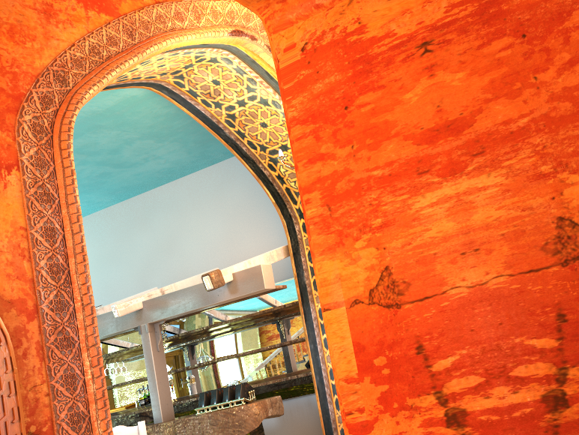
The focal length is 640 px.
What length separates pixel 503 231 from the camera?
1.78 meters

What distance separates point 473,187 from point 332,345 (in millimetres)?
696

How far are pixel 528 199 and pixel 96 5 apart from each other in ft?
12.6

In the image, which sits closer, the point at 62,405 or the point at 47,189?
the point at 62,405

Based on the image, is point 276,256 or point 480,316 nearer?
point 480,316

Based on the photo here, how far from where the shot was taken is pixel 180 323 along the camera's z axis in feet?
30.7

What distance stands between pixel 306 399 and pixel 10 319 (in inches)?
198

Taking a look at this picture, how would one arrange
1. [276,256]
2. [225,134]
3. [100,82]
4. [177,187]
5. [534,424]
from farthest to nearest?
1. [177,187]
2. [276,256]
3. [225,134]
4. [100,82]
5. [534,424]

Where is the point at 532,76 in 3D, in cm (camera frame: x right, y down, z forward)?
(68, -41, 177)

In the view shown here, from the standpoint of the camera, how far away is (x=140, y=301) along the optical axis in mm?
7672

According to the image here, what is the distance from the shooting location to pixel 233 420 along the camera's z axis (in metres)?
6.67

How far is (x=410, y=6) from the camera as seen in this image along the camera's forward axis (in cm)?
203

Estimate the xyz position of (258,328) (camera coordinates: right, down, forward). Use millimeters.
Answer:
(-363, 1439, 8544)

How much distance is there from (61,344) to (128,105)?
149 inches

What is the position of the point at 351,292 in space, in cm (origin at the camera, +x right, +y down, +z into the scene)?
(20, 24, 208)

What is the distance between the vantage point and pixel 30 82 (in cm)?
420

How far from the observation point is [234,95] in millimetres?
6679

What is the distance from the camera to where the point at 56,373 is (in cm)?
373

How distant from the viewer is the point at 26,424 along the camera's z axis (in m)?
3.56

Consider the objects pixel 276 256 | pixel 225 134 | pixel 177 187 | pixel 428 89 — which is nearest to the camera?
pixel 428 89

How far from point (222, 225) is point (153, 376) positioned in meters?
2.39

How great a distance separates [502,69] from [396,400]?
1.06 metres

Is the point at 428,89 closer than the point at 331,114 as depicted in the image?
Yes
